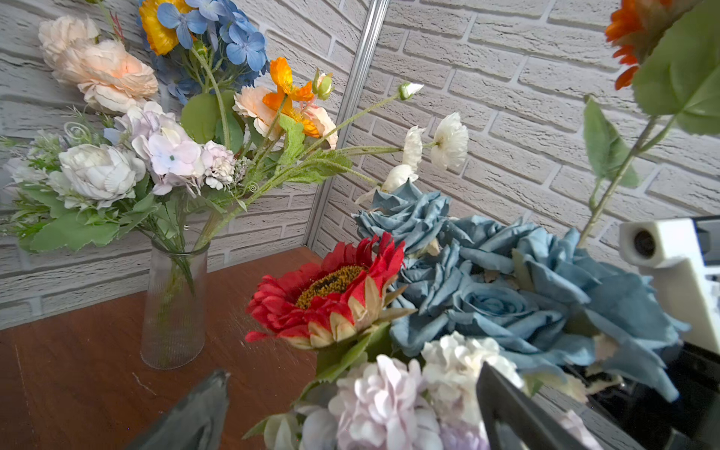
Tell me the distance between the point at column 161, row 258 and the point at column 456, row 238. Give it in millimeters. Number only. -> 358
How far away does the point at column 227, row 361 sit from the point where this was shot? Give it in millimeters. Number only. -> 436
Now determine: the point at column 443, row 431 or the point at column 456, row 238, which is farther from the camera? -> point at column 456, row 238
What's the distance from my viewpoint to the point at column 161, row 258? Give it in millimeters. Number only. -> 330
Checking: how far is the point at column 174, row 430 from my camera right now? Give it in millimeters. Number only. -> 66
